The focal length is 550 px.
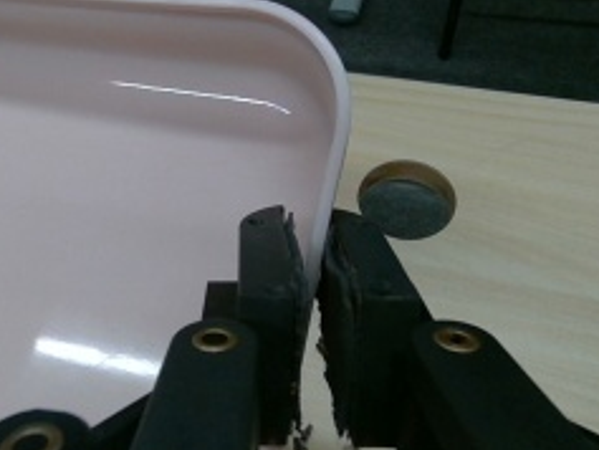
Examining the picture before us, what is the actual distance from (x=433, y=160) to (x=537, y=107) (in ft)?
0.232

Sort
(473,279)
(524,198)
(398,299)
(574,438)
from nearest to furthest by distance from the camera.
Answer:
1. (574,438)
2. (398,299)
3. (473,279)
4. (524,198)

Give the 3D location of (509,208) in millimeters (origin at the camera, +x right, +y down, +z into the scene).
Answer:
(105, -8, 285)

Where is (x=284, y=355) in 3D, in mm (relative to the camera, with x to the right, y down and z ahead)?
(-2, 19, 79)

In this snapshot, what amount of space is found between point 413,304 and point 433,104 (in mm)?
267

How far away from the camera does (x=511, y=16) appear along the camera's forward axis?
50.14 inches

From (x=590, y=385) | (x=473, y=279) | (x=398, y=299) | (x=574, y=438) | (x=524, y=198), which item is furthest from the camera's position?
(x=524, y=198)

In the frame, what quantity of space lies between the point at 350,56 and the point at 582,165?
39.62 inches

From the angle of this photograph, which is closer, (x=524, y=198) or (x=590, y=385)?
(x=590, y=385)

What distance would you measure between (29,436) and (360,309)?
0.044 metres

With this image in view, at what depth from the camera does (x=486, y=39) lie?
1.242 metres

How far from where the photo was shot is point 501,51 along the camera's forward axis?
1.221m

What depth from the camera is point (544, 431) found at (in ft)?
0.189

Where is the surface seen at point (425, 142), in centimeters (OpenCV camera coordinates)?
(6.9, -4.6, 31.0)

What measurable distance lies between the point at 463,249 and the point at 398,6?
3.872ft

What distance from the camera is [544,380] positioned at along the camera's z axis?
0.787ft

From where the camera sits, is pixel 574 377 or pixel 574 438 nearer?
pixel 574 438

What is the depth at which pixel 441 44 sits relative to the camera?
1197mm

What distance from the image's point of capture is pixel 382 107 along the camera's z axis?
0.326 m

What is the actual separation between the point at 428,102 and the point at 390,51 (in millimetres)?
978

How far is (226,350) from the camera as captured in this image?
68 mm

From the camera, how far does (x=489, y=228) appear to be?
0.916 ft

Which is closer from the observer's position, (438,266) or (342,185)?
(438,266)
